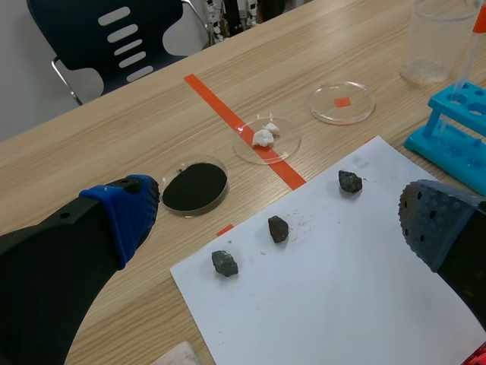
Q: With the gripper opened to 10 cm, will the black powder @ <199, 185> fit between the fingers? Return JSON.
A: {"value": true}
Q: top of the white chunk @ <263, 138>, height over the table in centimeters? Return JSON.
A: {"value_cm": 1.5}
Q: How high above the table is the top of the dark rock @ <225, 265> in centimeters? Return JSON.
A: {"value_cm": 2.0}
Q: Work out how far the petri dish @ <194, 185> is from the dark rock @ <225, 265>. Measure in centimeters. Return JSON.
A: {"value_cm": 12.1}
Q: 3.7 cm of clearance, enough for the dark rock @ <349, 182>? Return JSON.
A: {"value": true}
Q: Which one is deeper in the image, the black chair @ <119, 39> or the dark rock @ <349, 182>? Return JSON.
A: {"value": "black chair"}
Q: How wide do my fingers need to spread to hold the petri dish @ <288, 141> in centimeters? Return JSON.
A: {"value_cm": 9.0}
